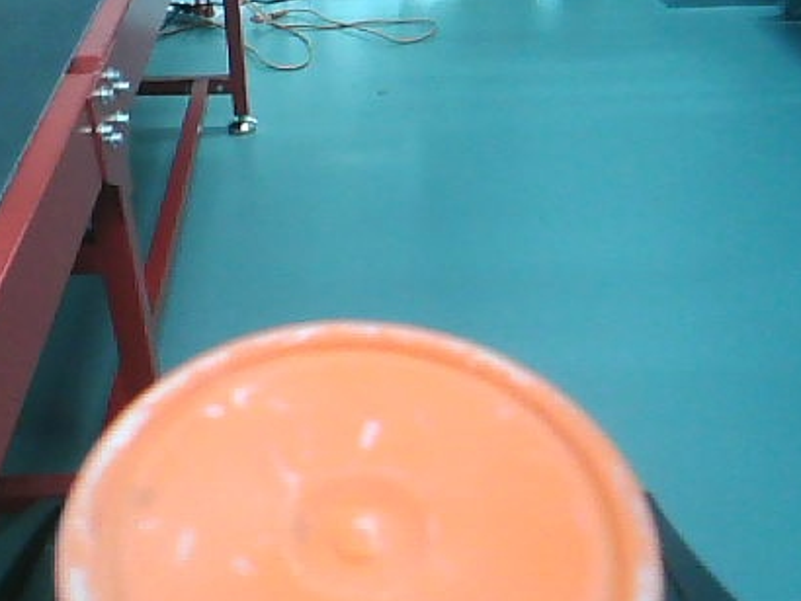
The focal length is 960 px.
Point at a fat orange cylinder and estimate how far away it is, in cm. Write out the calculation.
Pixel: (360, 543)
Endpoints: (57, 558), (659, 558)
Span in pixels = 659 - 57 = 602 px
Actual span ≈ 5.3 cm
Distance from the camera = focal length · actual span / span in pixels = 960 · 5.3 / 602 = 8.5 cm
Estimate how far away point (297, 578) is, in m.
0.08
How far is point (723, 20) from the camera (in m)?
3.00
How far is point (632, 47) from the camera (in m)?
2.86
